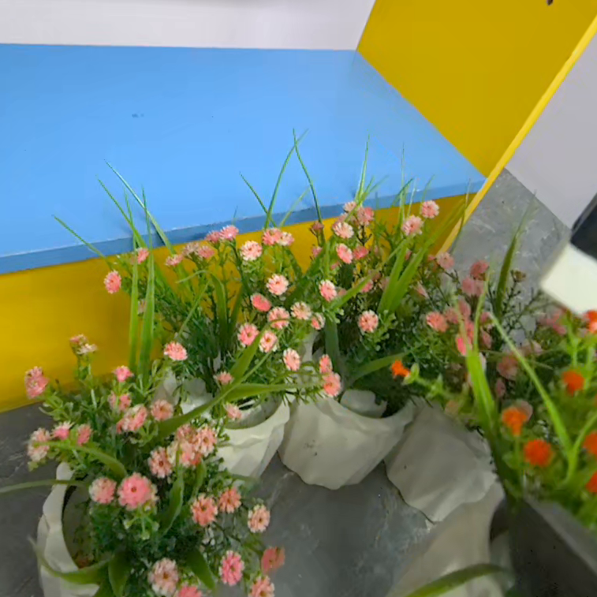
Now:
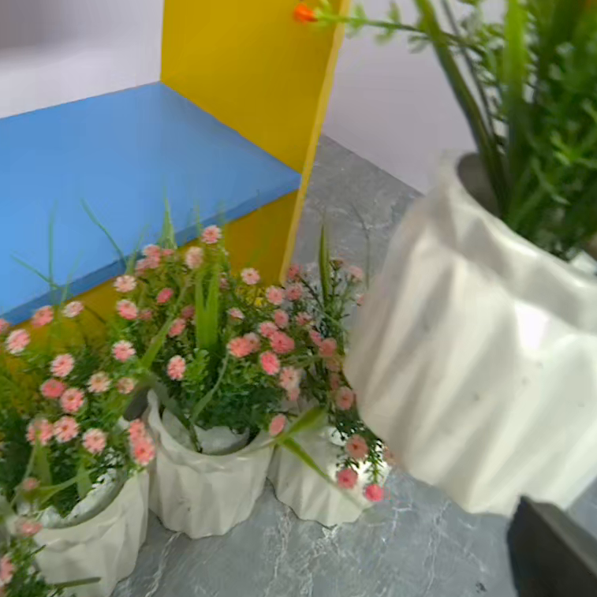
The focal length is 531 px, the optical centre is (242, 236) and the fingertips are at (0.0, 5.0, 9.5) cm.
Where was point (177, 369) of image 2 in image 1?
[369, 323]
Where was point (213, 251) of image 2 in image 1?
[426, 226]
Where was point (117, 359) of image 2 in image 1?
[322, 295]
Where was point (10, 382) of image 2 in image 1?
[218, 285]
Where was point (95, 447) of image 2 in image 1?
[292, 366]
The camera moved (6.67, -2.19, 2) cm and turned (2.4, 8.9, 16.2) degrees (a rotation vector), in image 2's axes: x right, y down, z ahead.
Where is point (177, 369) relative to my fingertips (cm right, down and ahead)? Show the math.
In image 1: (369, 323)
Lens distortion: small
Without the rotation = (369, 323) rotated by (-2.4, -8.9, -16.2) degrees = (308, 316)
Disparity in x = 308 - 177 = 131 px
Pixels from centre = 308 - 242 = 66 px
Depth = (focal length * move right - pixels from centre * move ahead) / disparity = (531 * 6.67 - 66 * 2) / 131 = (3541.77 - 132) / 131 = 3409.77 / 131 = 26.0 cm
Right of the camera ~ -3.2 cm
Down from the camera ~ 6.1 cm
From the fingertips = (right, down, depth) - fingertips = (-3.2, 6.1, 26.0) - (0.0, 5.0, 9.5) = (-3.2, 1.1, 16.5) cm
Between the fingers? no
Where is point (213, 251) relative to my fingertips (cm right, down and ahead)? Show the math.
In image 1: (426, 226)
Lens distortion: small
Without the rotation = (426, 226) rotated by (-2.4, -8.9, -16.2) degrees = (332, 210)
Disparity in x = 332 - 213 = 119 px
Pixels from centre = 332 - 242 = 90 px
Depth = (focal length * move right - pixels from centre * move ahead) / disparity = (531 * 6.67 - 90 * 2) / 119 = (3541.77 - 180) / 119 = 3361.77 / 119 = 28.3 cm
Right of the camera = (x - centre x) * depth / focal length = (213 - 242) * 28.3 / 531 = -1.5 cm
Down from the camera = (y - centre y) * depth / focal length = (251 - 236) * 28.3 / 531 = 0.8 cm
From the fingertips = (right, down, depth) - fingertips = (-1.5, 0.8, 28.3) - (0.0, 5.0, 9.5) = (-1.5, -4.2, 18.8) cm
Between the fingers? no
